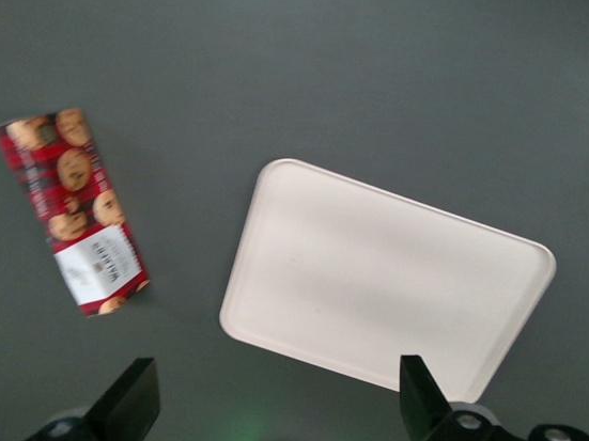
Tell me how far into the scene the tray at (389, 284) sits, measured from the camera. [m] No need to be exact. around 0.54 metres
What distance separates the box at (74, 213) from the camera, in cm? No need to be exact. around 49 centimetres
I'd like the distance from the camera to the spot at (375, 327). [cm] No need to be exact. around 56 centimetres
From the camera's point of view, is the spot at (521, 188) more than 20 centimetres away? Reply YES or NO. YES
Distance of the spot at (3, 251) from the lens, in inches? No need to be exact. around 23 inches
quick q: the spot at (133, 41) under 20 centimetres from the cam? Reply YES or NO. NO
